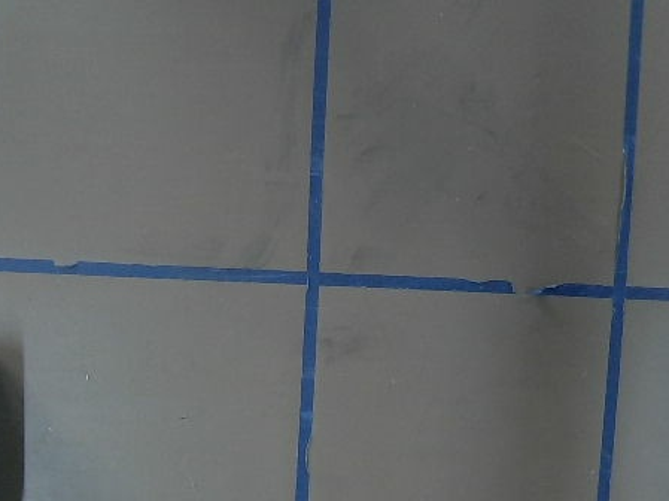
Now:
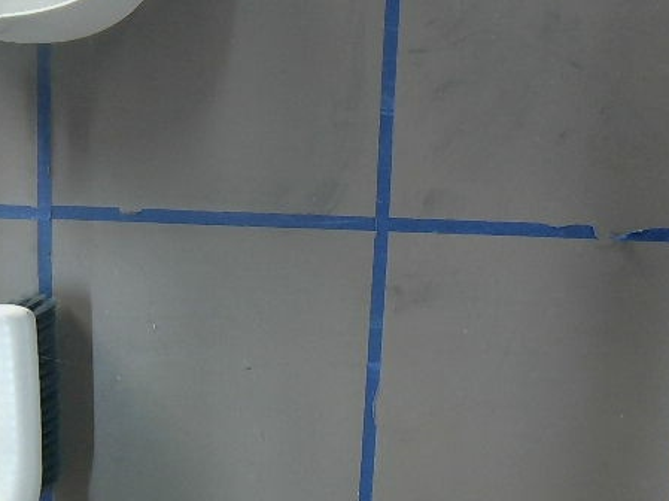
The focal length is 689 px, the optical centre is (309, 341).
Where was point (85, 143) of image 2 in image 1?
[21, 198]
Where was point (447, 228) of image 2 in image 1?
[375, 283]
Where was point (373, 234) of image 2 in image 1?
[304, 288]
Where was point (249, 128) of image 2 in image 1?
[184, 186]
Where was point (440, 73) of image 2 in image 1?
[366, 138]
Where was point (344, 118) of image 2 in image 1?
[276, 178]
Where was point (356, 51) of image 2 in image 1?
[287, 115]
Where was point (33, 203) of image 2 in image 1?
out of view
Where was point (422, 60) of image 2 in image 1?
[349, 125]
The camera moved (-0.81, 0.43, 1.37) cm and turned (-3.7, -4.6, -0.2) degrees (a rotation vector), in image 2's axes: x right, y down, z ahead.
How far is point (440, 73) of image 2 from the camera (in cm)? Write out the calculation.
In image 1: (366, 138)
Lens distortion: small
With the camera's turn undone = (366, 138) rotated by (3.7, 4.6, 0.2) degrees = (425, 87)
Shift in x = 425 − 440 = -15 px
Pixels from centre = 425 − 309 = 116 px
Depth = (focal length × move right − pixels from centre × move ahead) ÷ shift = (689 × (-0.81) − 116 × 1.37) ÷ (-15) = (-558.09 − 158.92) ÷ (-15) = -717.01 ÷ (-15) = 47.8 cm
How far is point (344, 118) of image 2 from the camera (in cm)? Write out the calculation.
In image 1: (276, 178)
Lens distortion: small
With the camera's turn undone = (276, 178) rotated by (3.7, 4.6, 0.2) degrees = (332, 130)
Shift in x = 332 − 344 = -12 px
Pixels from centre = 332 − 309 = 23 px
Depth = (focal length × move right − pixels from centre × move ahead) ÷ shift = (689 × (-0.81) − 23 × 1.37) ÷ (-12) = (-558.09 − 31.51) ÷ (-12) = -589.6 ÷ (-12) = 49.1 cm
